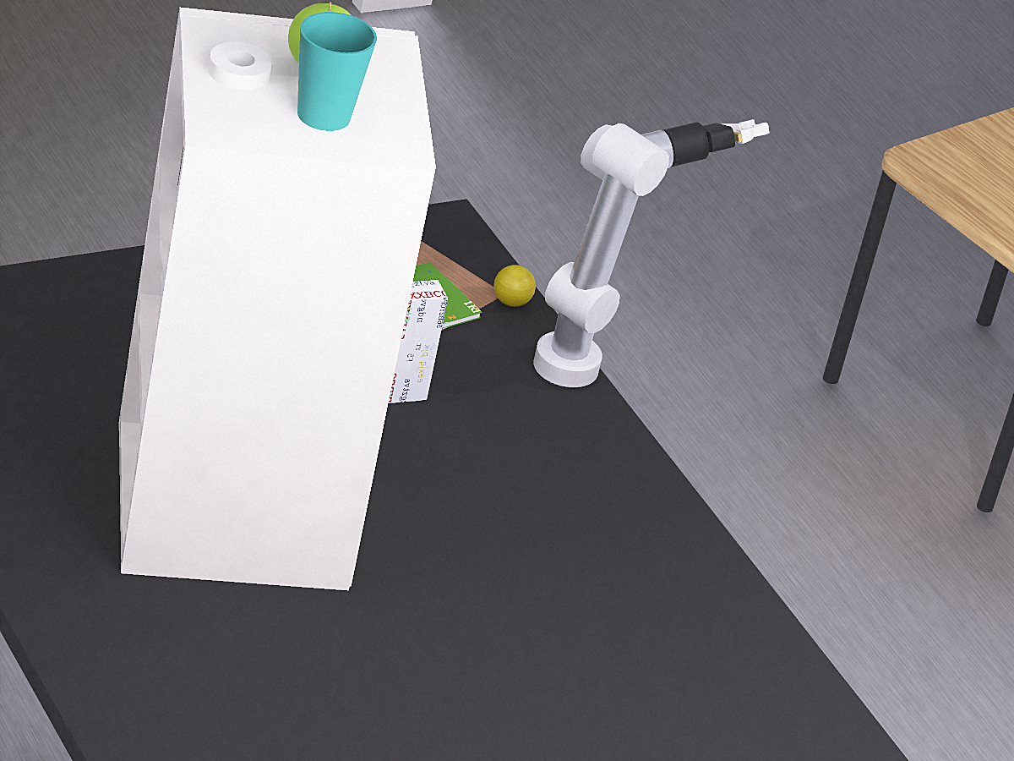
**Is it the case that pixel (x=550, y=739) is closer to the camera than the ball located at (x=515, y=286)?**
yep

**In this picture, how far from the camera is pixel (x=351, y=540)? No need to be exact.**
approximately 438 centimetres

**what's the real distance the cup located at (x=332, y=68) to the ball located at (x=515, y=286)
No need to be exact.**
approximately 95 centimetres

